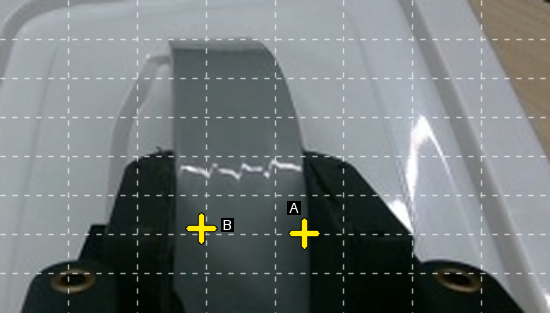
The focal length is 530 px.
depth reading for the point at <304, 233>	9 centimetres.
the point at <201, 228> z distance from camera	9 centimetres.
